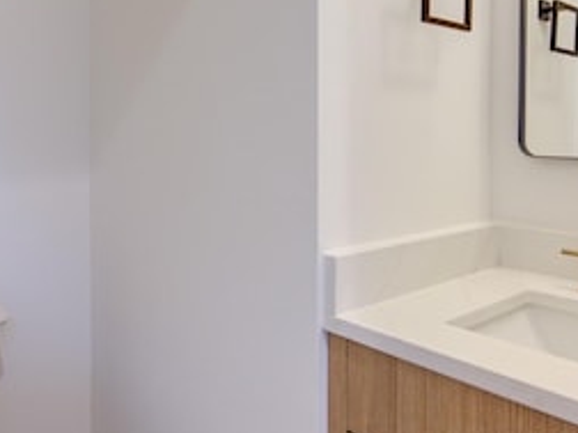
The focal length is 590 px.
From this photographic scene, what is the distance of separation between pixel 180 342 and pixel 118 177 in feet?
1.62

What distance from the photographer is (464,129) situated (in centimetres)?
131

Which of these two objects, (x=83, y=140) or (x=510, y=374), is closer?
(x=510, y=374)

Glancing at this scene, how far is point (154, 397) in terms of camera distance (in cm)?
156

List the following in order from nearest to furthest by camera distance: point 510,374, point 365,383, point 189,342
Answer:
1. point 510,374
2. point 365,383
3. point 189,342

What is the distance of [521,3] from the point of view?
1.29 m

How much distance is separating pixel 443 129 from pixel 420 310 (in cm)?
40

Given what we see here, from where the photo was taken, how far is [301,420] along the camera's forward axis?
113cm

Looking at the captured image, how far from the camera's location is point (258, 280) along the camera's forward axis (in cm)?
118

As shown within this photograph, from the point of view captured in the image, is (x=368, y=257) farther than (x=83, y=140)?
No

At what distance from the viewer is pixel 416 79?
1.18 m

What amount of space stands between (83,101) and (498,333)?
1.29 m

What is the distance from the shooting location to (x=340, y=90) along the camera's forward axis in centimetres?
103

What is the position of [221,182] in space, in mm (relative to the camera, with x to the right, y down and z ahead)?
(-138, -80, 1243)

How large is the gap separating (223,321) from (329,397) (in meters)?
0.30

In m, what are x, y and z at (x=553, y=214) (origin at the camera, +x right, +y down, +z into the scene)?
(0.59, -0.01, 1.31)

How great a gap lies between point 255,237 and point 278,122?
23cm

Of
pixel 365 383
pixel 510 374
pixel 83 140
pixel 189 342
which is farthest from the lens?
pixel 83 140

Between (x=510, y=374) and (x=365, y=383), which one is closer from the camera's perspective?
(x=510, y=374)

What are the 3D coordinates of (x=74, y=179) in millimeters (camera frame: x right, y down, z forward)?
(-626, -121, 1774)

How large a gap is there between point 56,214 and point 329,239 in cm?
102

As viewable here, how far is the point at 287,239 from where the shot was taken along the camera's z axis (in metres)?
1.10

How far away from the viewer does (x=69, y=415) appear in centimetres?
187
